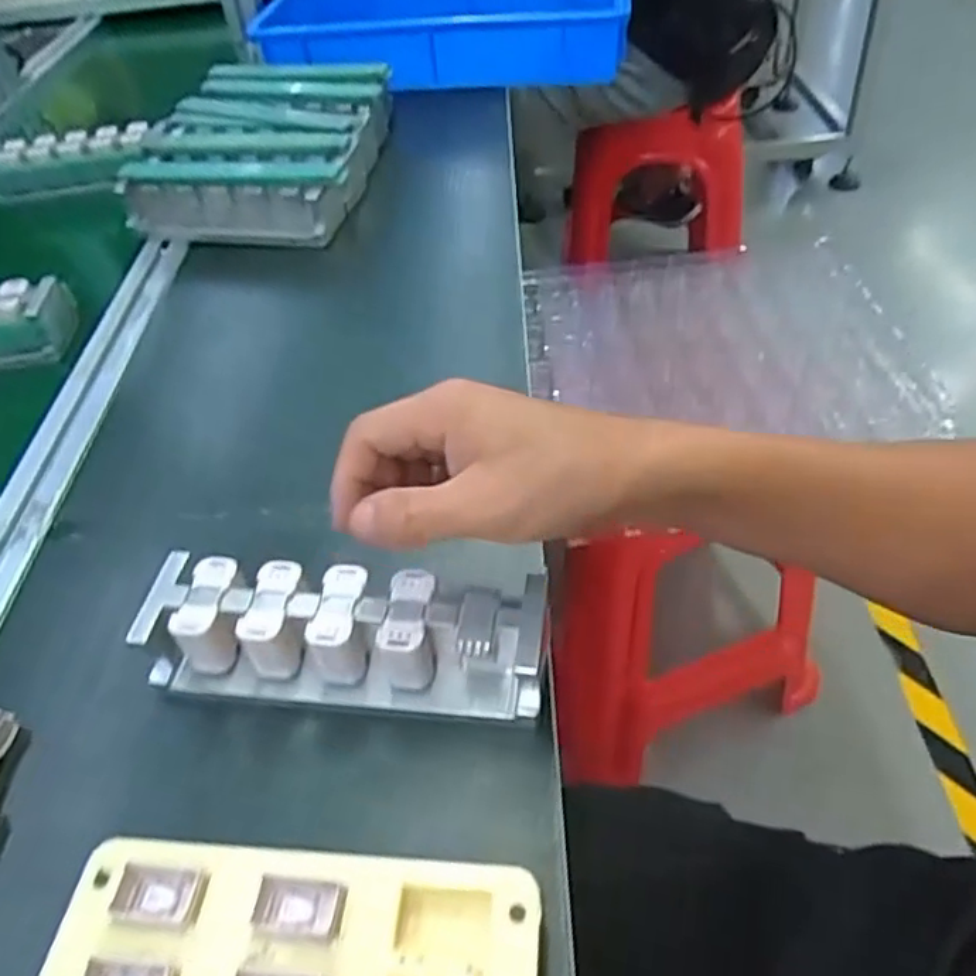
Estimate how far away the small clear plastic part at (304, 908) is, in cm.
29.8
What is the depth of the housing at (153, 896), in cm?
30.3
